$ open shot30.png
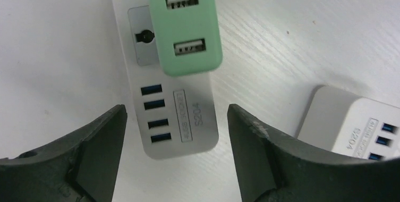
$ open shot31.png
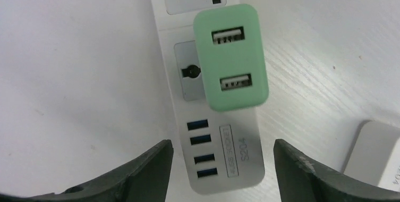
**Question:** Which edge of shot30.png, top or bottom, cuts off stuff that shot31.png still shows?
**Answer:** top

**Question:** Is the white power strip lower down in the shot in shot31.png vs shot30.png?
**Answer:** yes

